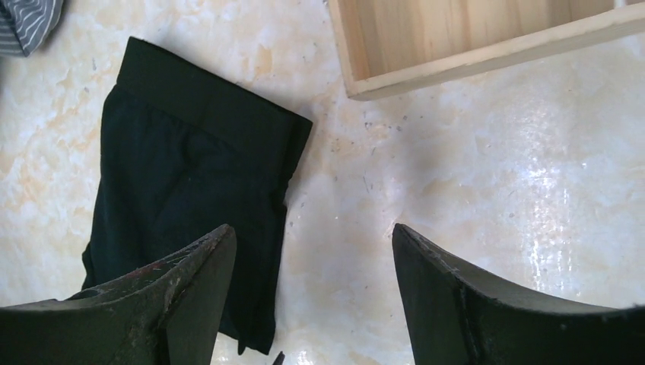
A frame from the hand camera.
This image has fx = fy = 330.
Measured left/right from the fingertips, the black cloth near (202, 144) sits 8.6cm to the left.
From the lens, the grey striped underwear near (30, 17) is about 28.7cm away.
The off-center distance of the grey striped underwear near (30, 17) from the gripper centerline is 25.3cm to the left.
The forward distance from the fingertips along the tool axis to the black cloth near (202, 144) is 10.1cm.
